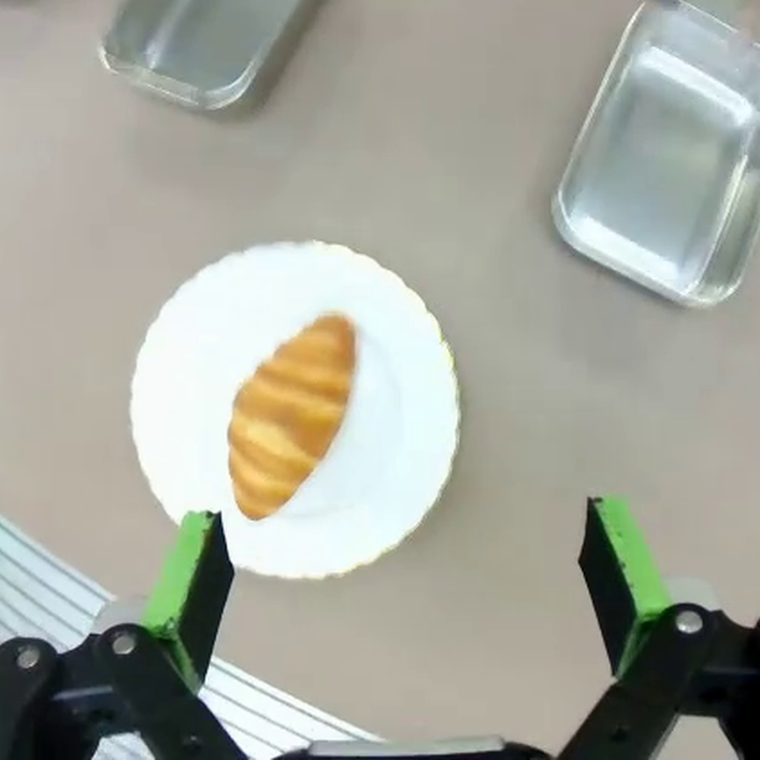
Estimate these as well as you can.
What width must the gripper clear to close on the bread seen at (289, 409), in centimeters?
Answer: 6.3 centimetres.
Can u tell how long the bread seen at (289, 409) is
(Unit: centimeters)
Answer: 12.5 centimetres.
